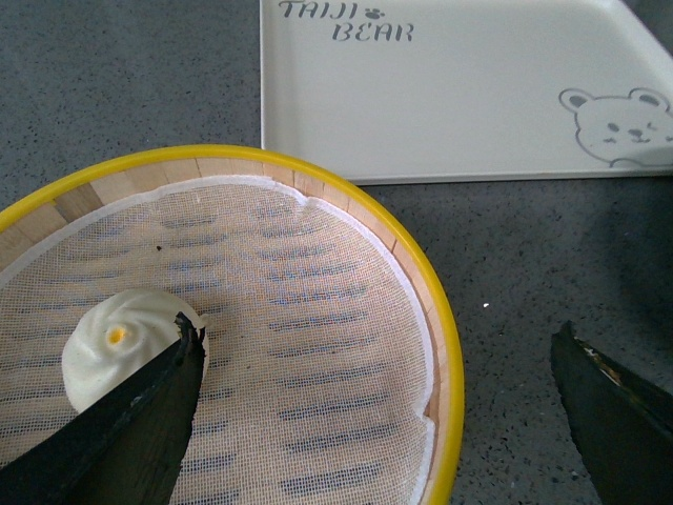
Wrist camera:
Of pixel <525, 218> and pixel <60, 238>, the camera is farther from pixel <525, 218>.
Straight-line distance, pixel <467, 127> to pixel <491, 284>: six inches.
The camera is separated from pixel <491, 284> by ten inches.
From the viewpoint of this photo, pixel <467, 127> is thirteen inches away.
The extra depth of pixel <427, 124> over pixel <139, 325> is seven inches.
From where the picture was taken, pixel <220, 138> is about twelve inches away.
